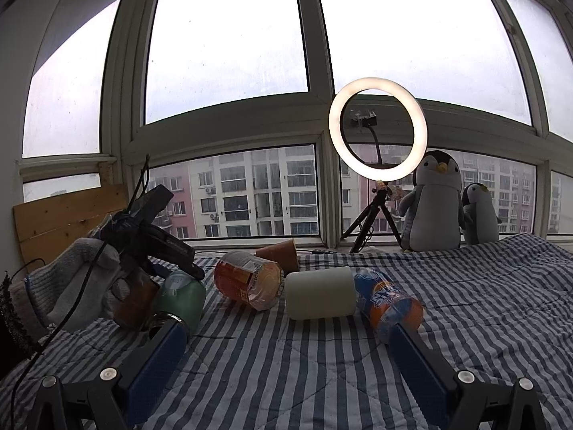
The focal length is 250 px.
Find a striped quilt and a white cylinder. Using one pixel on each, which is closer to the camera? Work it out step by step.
Striped quilt: at (270, 402), depth ≈ 21.2 cm
White cylinder: at (315, 294), depth ≈ 33.8 cm
Compare the depths: 21.2 < 33.8
Closer: striped quilt
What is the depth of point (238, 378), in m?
0.247
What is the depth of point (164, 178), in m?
0.798
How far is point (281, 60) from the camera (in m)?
0.592
